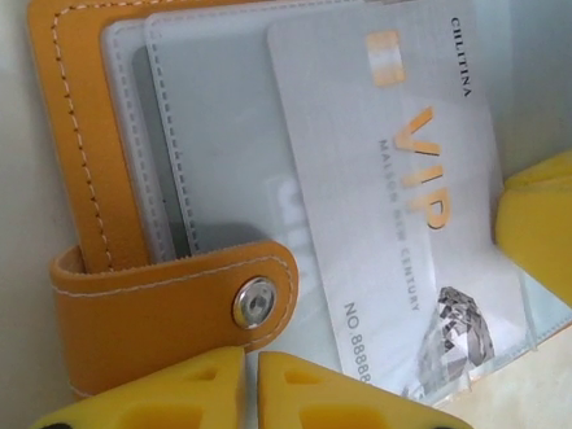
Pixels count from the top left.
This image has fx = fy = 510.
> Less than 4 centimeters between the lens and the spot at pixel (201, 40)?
No
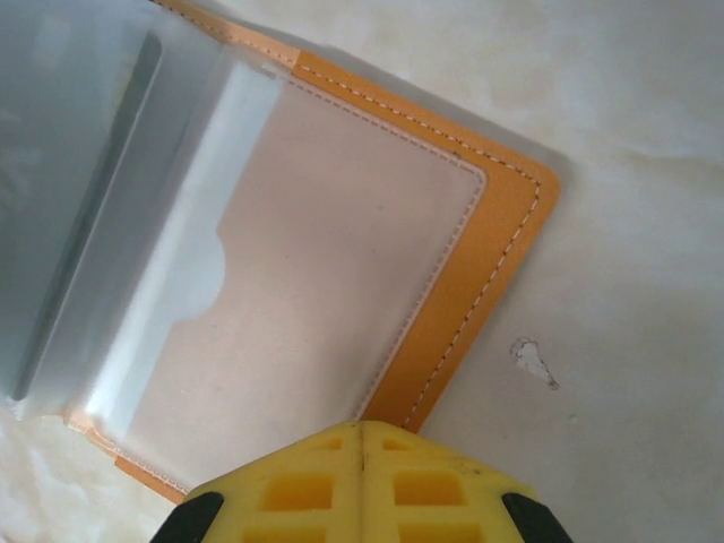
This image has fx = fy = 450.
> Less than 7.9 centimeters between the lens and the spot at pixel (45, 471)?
No
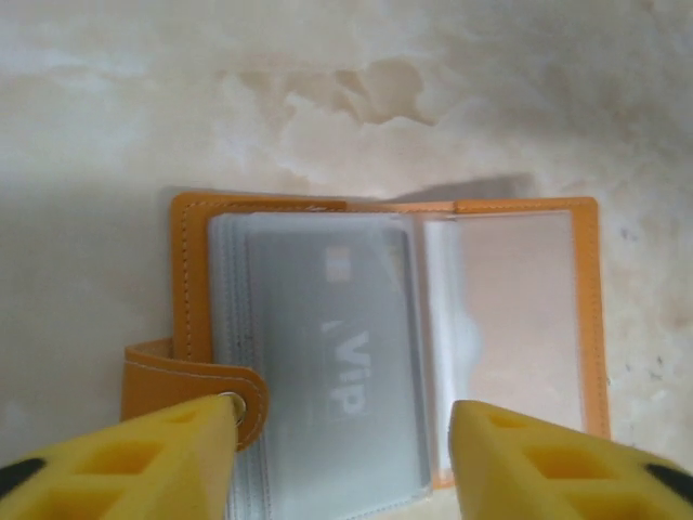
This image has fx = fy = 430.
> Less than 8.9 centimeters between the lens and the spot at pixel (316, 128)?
No
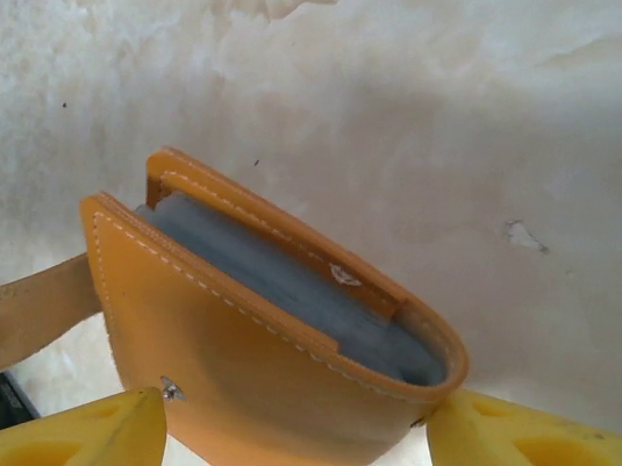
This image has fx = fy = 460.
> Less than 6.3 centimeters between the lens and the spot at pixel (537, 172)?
No
